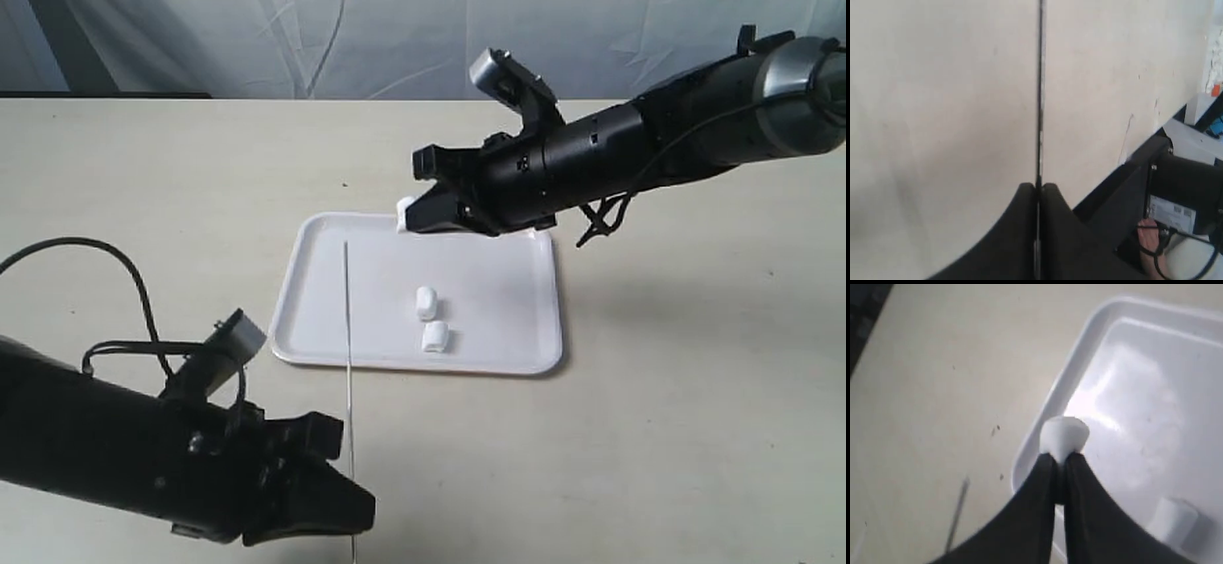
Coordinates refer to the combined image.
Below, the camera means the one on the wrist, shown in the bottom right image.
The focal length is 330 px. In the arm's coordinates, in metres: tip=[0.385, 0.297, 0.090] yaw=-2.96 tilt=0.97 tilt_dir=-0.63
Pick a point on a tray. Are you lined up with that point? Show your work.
Tray: at (1198, 404)
Spot straight below the gripper: (1182, 482)
Error right in the image ≈ 0.012 m
Error up in the image ≈ 0.045 m
Image right, in the arm's axes = (cos(yaw), sin(yaw)) = (cos(-2.96), sin(-2.96)) = (-0.984, -0.181)
Image up, in the arm's axes = (-sin(yaw), cos(yaw)) = (0.181, -0.984)
Move = error right × image right + error up × image up = 0.012 × (-0.984, -0.181) + 0.045 × (0.181, -0.984) = (-0.004, -0.046) m
Target = tip + move = (0.385, 0.297) + (-0.004, -0.046) = (0.381, 0.251) m
Length of the move = √((-0.004)² + (-0.046)²) = 0.046 m
Lined up (within 0.02 m)? 0.046 ≥ 0.02, so no
